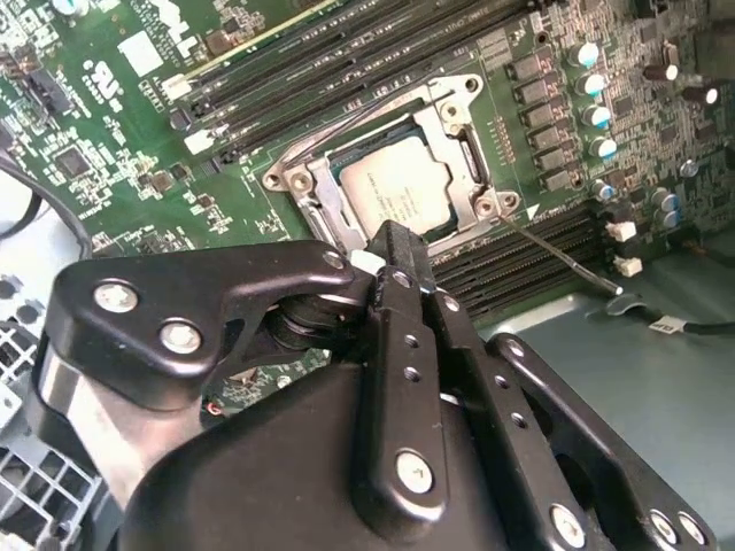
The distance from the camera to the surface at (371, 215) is 208 mm.
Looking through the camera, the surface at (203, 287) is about 82 mm away.
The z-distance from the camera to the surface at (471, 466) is 77 mm.
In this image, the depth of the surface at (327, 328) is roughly 112 mm.
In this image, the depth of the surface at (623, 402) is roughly 184 mm.
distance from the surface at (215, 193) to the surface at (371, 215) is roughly 72 mm
